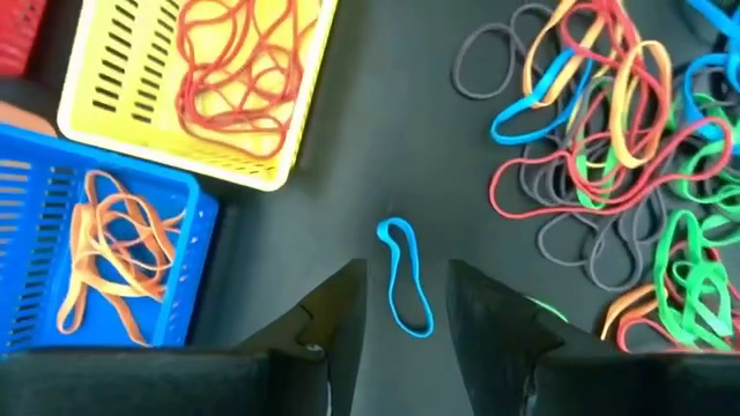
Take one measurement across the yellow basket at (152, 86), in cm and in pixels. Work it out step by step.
True span ≈ 11.5 cm
Edge pixels: (75, 36), (311, 98)
Span in the image = √((311 − 75)² + (98 − 36)²) = 244 px
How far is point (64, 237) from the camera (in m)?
0.230
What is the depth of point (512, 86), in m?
0.228
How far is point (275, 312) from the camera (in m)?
0.235
